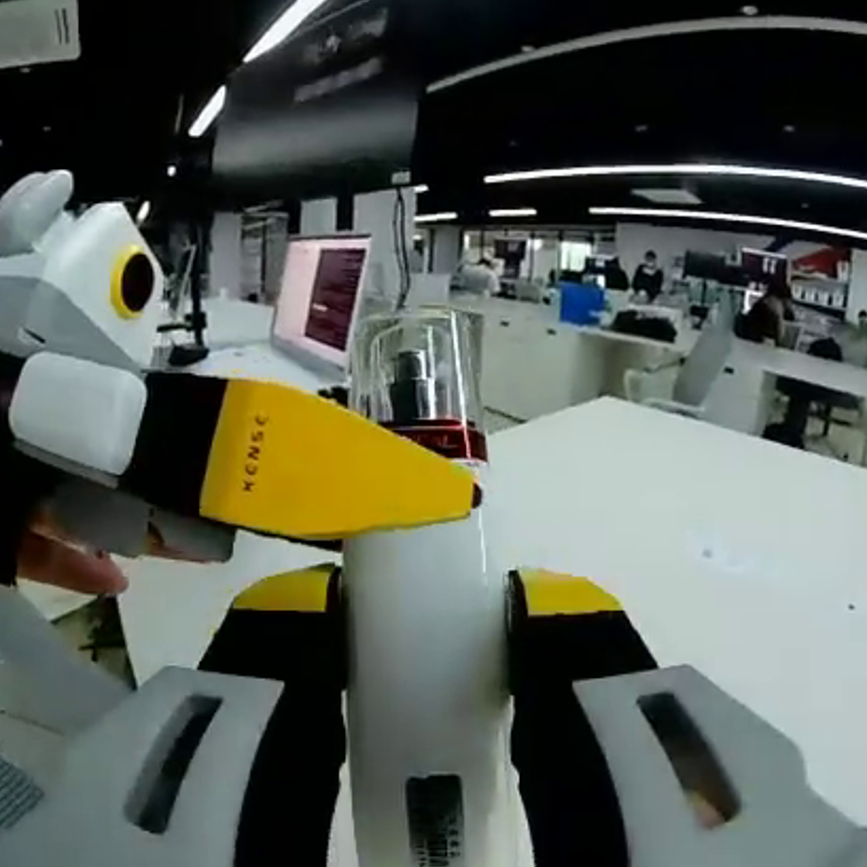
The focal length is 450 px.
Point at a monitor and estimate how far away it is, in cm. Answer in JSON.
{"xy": [325, 266], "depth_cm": 78.7}
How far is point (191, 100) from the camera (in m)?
2.992
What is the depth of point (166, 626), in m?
0.328
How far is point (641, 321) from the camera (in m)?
2.493
